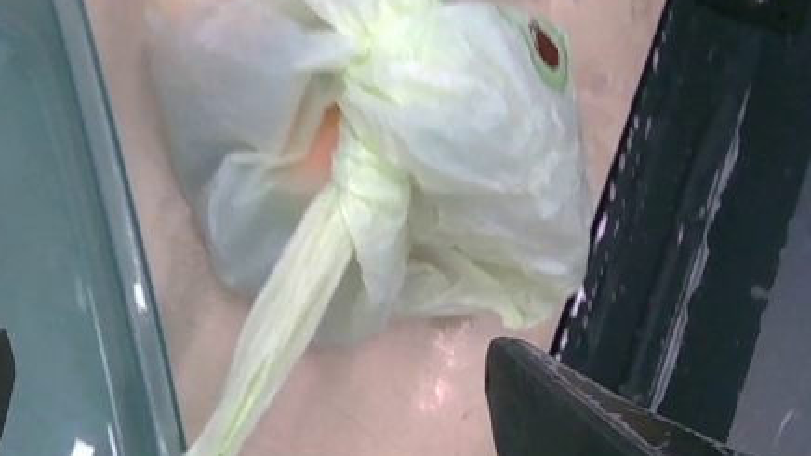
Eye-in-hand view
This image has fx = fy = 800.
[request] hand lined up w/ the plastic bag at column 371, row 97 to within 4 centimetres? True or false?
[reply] False.
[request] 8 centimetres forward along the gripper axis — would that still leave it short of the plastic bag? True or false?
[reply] True.
